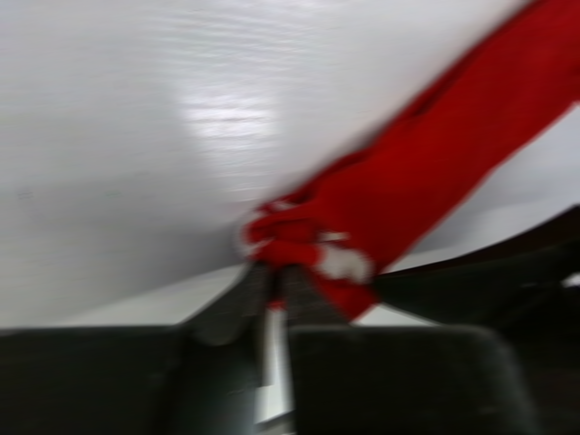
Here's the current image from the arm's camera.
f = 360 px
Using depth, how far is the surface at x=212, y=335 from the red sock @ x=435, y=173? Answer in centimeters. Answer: 13.1 cm
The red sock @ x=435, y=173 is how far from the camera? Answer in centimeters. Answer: 16.2 cm
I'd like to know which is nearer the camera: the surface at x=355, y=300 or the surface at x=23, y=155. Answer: the surface at x=23, y=155
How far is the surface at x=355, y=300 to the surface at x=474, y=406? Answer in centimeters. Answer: 14.2 cm
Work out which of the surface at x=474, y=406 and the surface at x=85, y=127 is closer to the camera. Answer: the surface at x=474, y=406
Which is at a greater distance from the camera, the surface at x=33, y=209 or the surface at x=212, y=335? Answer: the surface at x=33, y=209
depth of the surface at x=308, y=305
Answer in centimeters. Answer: 9.0 cm
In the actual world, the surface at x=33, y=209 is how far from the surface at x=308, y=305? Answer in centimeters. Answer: 8.2 cm
